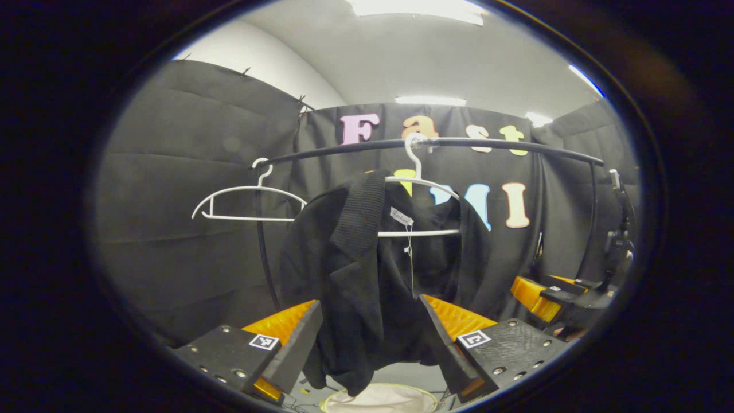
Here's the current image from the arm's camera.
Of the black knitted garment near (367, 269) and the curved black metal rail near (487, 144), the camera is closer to the black knitted garment.
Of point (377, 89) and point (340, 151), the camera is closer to point (340, 151).
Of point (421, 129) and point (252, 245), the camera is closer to point (252, 245).
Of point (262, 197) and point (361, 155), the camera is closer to point (262, 197).
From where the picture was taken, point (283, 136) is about 1.137 meters away.
